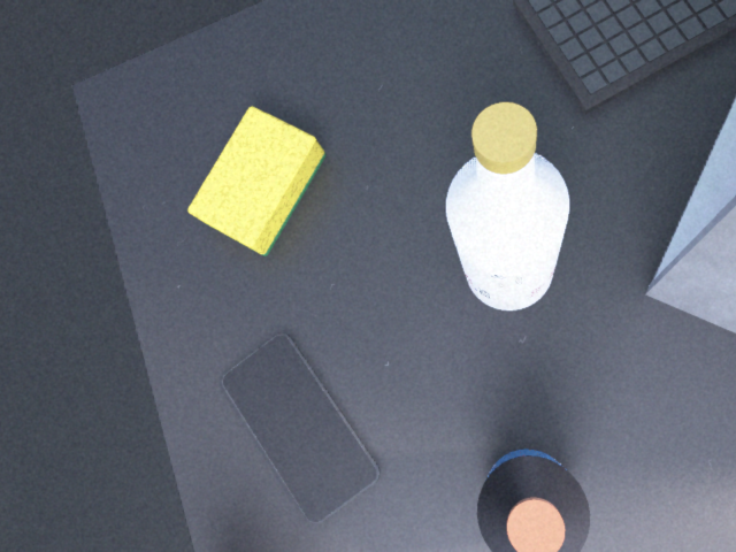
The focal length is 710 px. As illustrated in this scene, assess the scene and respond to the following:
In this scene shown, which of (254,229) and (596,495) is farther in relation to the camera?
(254,229)

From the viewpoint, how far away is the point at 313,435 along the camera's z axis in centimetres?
61.7

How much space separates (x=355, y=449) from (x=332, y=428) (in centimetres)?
2.7

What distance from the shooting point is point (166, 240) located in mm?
693

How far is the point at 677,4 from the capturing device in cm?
62.1

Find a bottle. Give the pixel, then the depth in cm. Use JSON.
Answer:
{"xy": [533, 514], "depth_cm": 37.6}

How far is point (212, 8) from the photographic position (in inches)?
65.62

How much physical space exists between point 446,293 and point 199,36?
372mm

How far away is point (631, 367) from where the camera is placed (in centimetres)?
58.4

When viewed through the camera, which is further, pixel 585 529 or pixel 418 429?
pixel 418 429

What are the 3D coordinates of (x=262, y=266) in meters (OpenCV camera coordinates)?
(-0.099, -0.009, 0.667)

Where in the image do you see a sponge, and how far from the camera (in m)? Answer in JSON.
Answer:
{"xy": [258, 181], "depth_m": 0.641}

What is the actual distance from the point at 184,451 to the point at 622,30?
0.546 meters

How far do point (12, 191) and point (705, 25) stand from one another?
1.548 m

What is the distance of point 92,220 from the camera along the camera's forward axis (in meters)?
1.616

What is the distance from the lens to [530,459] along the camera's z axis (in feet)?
1.447

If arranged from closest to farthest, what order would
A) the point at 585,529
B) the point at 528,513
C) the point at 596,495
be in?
1. the point at 528,513
2. the point at 585,529
3. the point at 596,495

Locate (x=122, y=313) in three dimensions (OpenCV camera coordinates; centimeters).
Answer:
(-53.4, 8.1, 155.5)

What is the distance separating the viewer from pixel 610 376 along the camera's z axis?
58.6cm
